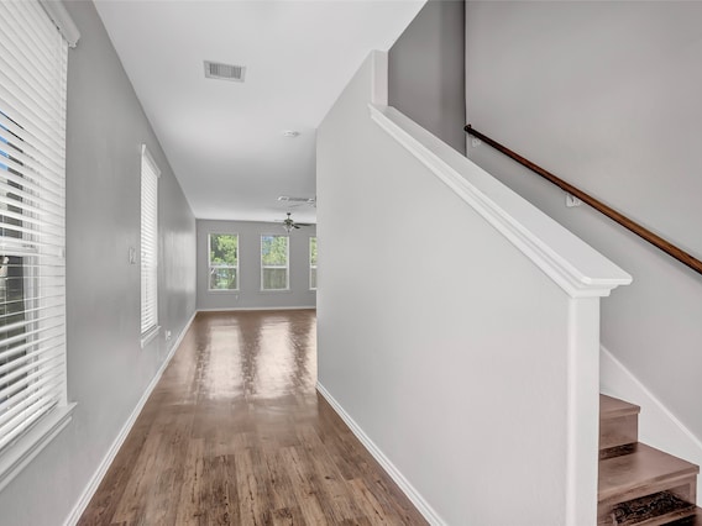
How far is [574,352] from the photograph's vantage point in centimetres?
118

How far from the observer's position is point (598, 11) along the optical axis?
2245mm

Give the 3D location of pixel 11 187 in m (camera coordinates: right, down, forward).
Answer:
(-1.18, -0.26, 1.33)

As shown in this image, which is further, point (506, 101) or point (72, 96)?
point (506, 101)

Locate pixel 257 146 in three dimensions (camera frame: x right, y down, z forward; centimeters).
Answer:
(-105, -131, 441)

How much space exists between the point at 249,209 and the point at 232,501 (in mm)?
7525

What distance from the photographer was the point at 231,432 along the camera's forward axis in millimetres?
2806

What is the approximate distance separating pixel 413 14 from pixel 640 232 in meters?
1.63

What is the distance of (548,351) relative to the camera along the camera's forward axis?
4.13 ft

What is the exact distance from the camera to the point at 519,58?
9.07 ft

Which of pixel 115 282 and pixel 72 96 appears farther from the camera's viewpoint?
pixel 115 282

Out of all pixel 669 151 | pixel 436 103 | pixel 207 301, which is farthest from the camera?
pixel 207 301

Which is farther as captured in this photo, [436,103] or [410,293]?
[436,103]

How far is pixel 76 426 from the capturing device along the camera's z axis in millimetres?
1794

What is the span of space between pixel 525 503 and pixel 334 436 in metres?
1.65

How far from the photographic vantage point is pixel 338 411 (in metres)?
3.20

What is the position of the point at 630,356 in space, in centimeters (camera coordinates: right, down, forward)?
(142, 48, 209)

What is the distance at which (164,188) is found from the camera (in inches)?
185

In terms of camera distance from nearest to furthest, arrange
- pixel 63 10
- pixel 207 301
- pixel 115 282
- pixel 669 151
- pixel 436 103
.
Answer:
pixel 63 10, pixel 669 151, pixel 115 282, pixel 436 103, pixel 207 301

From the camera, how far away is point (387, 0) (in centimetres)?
212

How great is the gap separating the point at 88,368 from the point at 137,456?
0.82m

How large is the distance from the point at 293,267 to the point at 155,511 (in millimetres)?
9900

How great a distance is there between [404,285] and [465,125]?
6.02ft
